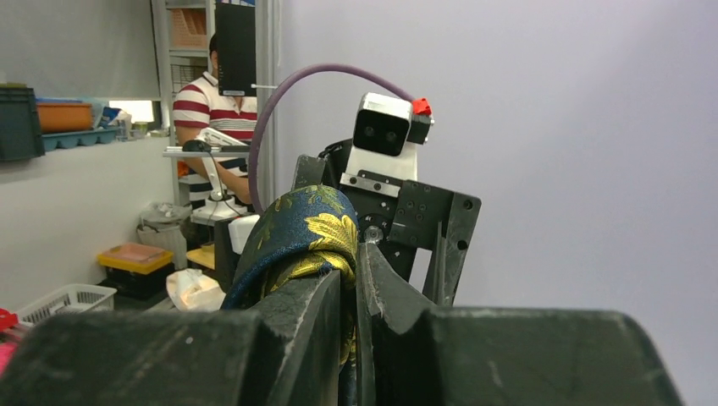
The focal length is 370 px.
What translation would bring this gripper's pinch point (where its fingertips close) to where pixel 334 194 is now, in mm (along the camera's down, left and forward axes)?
(-21, 5, -19)

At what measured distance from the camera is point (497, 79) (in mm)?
593

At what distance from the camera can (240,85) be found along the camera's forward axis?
0.89 m

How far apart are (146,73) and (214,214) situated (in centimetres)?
186.3

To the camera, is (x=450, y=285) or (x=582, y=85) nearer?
(x=450, y=285)

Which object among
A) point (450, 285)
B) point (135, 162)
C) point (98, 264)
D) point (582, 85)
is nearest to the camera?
point (450, 285)

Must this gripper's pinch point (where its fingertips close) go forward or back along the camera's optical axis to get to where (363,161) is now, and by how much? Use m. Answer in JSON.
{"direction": "forward", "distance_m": 0.152}

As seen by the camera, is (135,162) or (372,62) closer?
(372,62)

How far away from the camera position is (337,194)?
0.13 metres

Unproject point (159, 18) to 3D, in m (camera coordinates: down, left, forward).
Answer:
(-1.305, 1.392, 2.572)

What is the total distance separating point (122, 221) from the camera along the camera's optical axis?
230.8cm

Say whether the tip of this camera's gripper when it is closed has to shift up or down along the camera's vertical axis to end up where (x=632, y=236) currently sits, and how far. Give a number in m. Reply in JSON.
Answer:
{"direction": "down", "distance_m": 0.037}

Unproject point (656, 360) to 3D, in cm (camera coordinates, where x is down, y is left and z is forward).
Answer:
(1.4, -2.6, 3.1)

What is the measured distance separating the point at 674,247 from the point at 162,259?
2.35 m

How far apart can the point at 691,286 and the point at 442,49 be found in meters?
0.56

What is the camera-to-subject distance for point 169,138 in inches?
104.37

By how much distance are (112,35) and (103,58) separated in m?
0.16

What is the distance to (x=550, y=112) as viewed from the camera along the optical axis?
22.87 inches

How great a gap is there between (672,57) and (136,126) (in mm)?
2821

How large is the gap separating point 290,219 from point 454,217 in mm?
176

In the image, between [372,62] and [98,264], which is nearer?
[372,62]

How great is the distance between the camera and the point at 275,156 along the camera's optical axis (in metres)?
0.75

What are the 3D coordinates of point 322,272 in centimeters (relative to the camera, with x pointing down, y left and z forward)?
(2.0, 1.0, 10.4)

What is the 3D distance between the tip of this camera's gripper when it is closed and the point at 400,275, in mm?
155

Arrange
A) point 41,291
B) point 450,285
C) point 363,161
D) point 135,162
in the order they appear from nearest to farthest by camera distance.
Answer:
point 450,285
point 363,161
point 41,291
point 135,162

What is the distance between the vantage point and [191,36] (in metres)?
2.56

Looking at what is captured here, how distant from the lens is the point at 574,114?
571 millimetres
